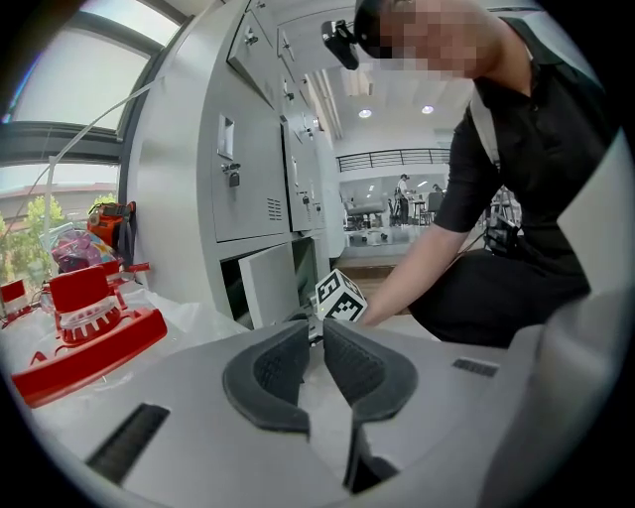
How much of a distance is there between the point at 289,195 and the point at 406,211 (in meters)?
4.392

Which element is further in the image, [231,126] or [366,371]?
[231,126]

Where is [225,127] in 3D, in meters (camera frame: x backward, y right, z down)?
(-0.229, -0.188, -0.255)

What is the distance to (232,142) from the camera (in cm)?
25.2

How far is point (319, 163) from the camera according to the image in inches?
40.91

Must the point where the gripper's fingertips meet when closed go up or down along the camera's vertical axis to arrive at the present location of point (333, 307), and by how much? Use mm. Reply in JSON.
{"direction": "down", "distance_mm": 36}

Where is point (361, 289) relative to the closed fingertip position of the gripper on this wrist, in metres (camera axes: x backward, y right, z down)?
(-0.917, 0.316, 0.226)

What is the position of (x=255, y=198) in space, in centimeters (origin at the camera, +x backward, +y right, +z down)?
(-33.6, -14.7, -12.4)

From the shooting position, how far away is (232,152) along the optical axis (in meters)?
0.256

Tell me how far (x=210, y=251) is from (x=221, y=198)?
0.099m

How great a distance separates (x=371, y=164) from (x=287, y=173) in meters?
7.516

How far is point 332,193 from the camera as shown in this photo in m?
1.207

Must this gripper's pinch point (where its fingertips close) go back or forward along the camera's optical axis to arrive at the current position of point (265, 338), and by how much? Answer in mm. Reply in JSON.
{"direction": "back", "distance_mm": 32}

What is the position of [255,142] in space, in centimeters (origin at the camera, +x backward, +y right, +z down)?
(-32.8, -16.0, -28.5)

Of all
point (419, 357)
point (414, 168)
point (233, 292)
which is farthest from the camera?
point (414, 168)

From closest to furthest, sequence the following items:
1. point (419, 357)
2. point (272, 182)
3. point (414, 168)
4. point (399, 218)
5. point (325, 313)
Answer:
point (419, 357) → point (325, 313) → point (272, 182) → point (399, 218) → point (414, 168)

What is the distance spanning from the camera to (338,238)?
1.374m

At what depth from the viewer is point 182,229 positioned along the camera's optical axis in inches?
8.20

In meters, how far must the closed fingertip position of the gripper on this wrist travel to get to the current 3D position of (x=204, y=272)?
0.212

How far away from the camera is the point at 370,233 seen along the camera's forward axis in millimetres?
2206

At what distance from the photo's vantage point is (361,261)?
1200 mm

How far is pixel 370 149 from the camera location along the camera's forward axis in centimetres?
597.6

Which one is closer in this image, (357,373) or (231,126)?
(357,373)

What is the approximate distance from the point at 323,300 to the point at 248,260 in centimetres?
17.0

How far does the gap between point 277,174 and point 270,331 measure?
46.8cm

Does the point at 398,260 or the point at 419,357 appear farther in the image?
the point at 398,260
